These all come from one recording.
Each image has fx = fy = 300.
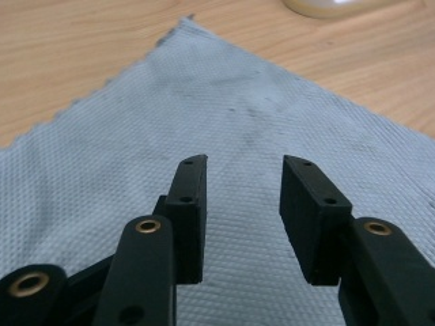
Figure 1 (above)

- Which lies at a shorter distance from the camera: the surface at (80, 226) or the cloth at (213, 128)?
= surface at (80, 226)
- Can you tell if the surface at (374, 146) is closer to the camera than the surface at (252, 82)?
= yes
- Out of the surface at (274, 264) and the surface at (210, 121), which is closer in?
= surface at (274, 264)
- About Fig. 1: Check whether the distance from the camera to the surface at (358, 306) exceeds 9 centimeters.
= no
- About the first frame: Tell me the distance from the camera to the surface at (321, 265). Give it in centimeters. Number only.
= 7.0
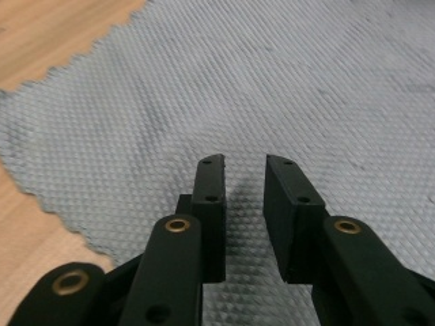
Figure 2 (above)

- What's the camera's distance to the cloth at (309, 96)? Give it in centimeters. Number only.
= 14.6
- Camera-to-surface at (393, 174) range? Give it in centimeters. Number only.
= 12.5
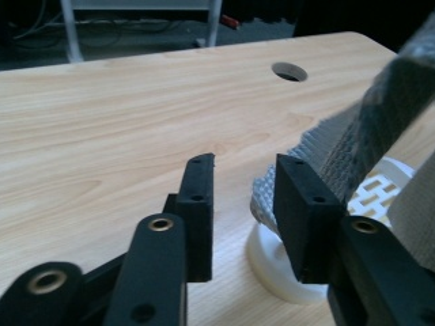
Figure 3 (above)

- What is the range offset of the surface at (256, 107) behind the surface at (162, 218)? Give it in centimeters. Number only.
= 25.3
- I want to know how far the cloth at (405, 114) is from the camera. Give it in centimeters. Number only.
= 7.5
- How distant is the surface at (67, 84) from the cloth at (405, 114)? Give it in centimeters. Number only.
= 30.6
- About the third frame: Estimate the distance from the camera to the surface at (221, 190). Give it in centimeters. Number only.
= 23.5
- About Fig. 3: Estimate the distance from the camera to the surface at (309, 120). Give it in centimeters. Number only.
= 32.5
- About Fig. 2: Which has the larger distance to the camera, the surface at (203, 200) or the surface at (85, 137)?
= surface at (85, 137)
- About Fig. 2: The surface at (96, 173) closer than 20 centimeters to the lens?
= yes
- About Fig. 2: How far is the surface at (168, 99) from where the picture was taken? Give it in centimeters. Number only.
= 14.4
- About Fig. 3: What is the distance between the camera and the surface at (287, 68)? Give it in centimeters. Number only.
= 40.2
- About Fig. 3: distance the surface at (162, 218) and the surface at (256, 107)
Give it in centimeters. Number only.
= 26.9
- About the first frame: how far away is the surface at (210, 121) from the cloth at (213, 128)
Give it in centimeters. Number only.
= 0.7
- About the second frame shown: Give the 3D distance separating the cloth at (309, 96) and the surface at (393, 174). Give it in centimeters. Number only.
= 5.2
